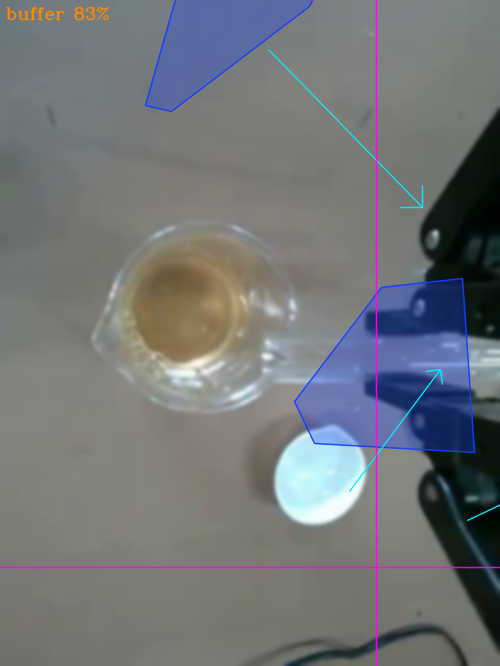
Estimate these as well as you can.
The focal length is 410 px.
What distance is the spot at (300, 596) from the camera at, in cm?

30.0

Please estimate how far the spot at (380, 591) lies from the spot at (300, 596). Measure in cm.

7.2

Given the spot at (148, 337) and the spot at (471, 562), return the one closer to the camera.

spot at (471, 562)

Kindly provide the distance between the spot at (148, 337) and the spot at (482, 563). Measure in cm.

19.5

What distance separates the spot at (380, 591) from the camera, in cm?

32.3

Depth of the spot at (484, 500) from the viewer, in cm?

9.9

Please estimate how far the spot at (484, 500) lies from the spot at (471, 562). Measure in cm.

1.7

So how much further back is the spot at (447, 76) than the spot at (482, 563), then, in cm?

22.3

